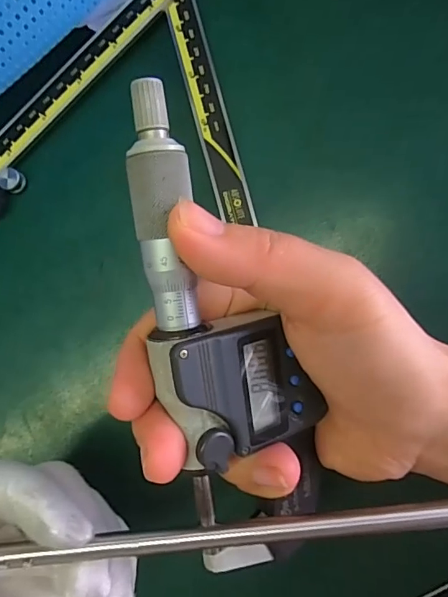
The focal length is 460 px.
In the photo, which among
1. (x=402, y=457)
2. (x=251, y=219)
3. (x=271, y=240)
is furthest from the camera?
(x=251, y=219)

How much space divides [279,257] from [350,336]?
3.0 cm

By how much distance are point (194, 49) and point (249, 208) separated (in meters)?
0.086

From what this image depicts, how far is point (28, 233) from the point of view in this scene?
0.246 m

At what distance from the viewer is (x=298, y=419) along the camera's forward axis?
0.506 feet

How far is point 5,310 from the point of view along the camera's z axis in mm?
243

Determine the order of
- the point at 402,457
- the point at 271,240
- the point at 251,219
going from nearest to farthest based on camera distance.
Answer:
1. the point at 271,240
2. the point at 402,457
3. the point at 251,219

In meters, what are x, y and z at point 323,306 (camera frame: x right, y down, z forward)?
(0.028, 0.002, 0.128)

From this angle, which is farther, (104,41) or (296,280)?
(104,41)

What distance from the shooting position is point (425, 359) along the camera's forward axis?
13.3cm

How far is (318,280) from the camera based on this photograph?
126 millimetres

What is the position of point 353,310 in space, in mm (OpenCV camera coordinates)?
(36, 3, 127)

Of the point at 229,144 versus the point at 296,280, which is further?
the point at 229,144

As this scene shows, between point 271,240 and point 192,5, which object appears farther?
point 192,5

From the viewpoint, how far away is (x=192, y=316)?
0.141 meters

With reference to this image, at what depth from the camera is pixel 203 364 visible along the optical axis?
13.4cm

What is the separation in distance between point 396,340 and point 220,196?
127mm

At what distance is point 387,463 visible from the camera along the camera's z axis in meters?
0.155

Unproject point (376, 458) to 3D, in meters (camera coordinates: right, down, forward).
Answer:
(0.051, 0.054, 0.154)

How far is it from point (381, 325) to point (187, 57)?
178mm

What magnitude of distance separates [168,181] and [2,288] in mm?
156

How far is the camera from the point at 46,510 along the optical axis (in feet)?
0.486
